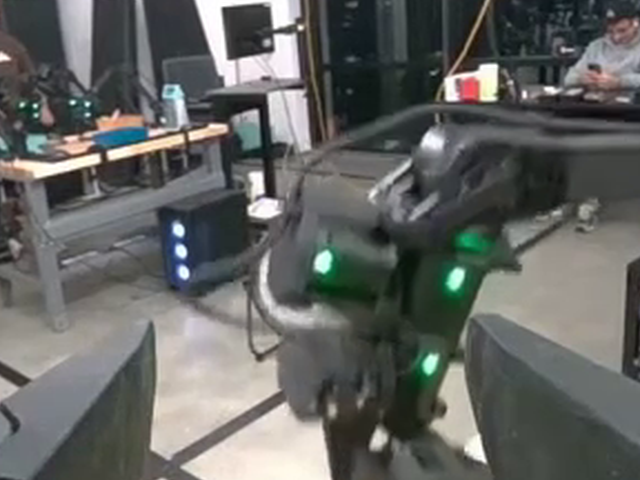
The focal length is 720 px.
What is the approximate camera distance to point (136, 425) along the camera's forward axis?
90 mm

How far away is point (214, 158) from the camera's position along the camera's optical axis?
167.22 inches

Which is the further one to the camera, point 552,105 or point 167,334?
point 552,105

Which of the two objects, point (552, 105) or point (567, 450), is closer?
point (567, 450)

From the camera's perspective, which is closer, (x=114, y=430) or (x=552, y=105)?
(x=114, y=430)

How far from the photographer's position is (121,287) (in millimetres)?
4046

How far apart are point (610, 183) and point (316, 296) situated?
207 millimetres

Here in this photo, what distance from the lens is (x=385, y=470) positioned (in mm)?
451

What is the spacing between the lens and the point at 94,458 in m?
0.073

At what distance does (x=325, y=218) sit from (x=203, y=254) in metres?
3.545

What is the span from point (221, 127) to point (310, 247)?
151.04 inches

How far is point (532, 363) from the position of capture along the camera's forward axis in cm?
9.2

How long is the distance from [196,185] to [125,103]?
63.8cm

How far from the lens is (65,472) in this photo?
0.214 ft

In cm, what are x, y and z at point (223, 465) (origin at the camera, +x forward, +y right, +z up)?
(242.5, -33.2, -76.2)

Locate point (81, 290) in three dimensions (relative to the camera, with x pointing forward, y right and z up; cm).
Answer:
(401.8, -137.0, -28.6)

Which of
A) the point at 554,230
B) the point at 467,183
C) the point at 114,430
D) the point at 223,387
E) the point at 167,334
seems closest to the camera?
the point at 114,430

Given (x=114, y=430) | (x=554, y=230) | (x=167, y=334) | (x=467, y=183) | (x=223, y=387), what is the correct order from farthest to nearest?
1. (x=554, y=230)
2. (x=167, y=334)
3. (x=223, y=387)
4. (x=467, y=183)
5. (x=114, y=430)

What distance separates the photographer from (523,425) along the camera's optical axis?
0.093 m

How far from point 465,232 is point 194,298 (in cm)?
353.3

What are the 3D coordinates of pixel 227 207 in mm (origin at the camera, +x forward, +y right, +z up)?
(3986, -522, 180)

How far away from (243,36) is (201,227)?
1.475m

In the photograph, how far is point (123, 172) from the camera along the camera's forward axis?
12.446 ft
